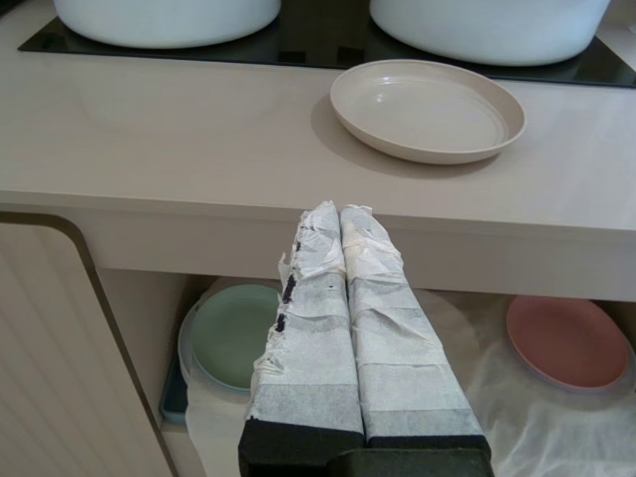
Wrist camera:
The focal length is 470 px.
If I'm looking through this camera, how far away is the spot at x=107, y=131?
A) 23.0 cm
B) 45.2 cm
B
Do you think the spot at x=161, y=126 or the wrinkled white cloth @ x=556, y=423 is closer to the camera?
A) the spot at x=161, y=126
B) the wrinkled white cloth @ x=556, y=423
A
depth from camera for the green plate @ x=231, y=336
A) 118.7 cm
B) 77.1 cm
B
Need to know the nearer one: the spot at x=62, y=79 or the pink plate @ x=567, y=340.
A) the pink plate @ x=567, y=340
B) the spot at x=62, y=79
B
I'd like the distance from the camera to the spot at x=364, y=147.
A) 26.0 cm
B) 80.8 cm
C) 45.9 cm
C
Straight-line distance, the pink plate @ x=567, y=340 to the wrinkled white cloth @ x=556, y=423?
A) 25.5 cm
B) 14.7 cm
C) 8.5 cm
B
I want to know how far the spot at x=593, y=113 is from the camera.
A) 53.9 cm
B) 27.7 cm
A
